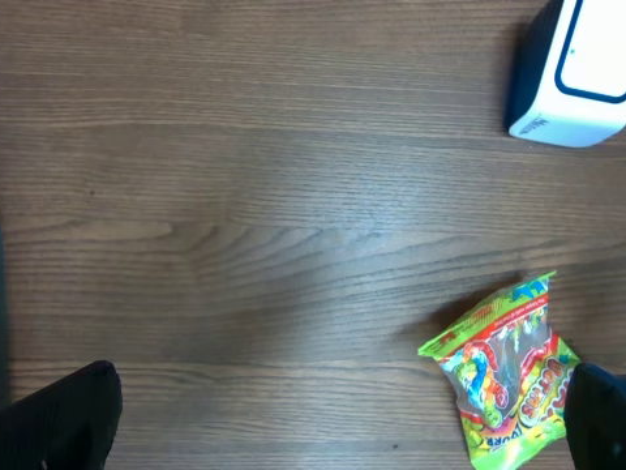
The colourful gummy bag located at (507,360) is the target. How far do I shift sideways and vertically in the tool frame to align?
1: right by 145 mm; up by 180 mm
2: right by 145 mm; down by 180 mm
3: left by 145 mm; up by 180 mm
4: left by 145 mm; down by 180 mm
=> 2
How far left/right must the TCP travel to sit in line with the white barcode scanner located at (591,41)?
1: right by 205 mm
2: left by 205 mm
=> 1
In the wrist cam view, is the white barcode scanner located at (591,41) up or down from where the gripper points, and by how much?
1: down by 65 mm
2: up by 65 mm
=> 2
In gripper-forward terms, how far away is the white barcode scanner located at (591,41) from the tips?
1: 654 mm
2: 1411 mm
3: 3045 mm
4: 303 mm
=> 4
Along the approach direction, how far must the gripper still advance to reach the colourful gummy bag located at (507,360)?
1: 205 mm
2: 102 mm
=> 1
